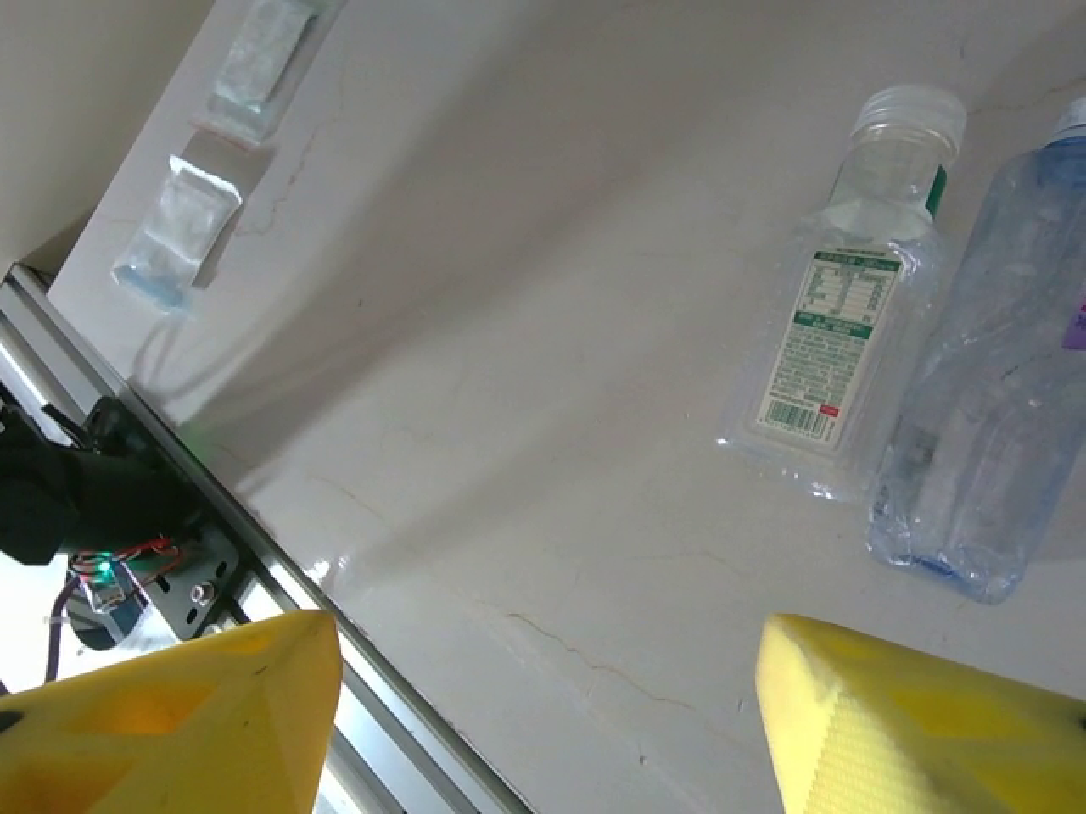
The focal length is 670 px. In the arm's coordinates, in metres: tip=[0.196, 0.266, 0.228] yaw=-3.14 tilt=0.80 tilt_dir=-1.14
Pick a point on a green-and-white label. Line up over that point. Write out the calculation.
Green-and-white label: at (823, 356)
Where the gripper would land: (744, 599)
Gap right in the picture ≈ 0.040 m
Gap up in the picture ≈ 0.085 m
Picture right, in the arm's axes = (cos(yaw), sin(yaw)) = (cos(-3.14), sin(-3.14)) = (-1.000, -0.002)
Picture up, in the arm's axes = (-sin(yaw), cos(yaw)) = (0.002, -1.000)
Move = gap right * picture right + gap up * picture up = 0.040 * (-1.000, -0.002) + 0.085 * (0.002, -1.000) = (-0.040, -0.085) m
New position = tip + move = (0.196, 0.266) + (-0.040, -0.085) = (0.156, 0.181) m
Length of the move = sqrt((-0.040)^2 + (-0.085)^2) = 0.094 m
Lined up before moving (within 0.02 m)? 0.094 >= 0.02, so no
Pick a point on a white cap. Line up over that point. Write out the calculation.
White cap: at (910, 105)
Where the gripper would land: (744, 599)
Gap right in the picture ≈ 0.080 m
Gap up in the picture ≈ 0.187 m
Picture right, in the arm's axes = (cos(yaw), sin(yaw)) = (cos(-3.14), sin(-3.14)) = (-1.000, -0.002)
Picture up, in the arm's axes = (-sin(yaw), cos(yaw)) = (0.002, -1.000)
Move = gap right * picture right + gap up * picture up = 0.080 * (-1.000, -0.002) + 0.187 * (0.002, -1.000) = (-0.080, -0.187) m
New position = tip + move = (0.196, 0.266) + (-0.080, -0.187) = (0.116, 0.079) m
Length of the move = sqrt((-0.080)^2 + (-0.187)^2) = 0.203 m
Lined up before moving (within 0.02 m)? 0.203 >= 0.02, so no
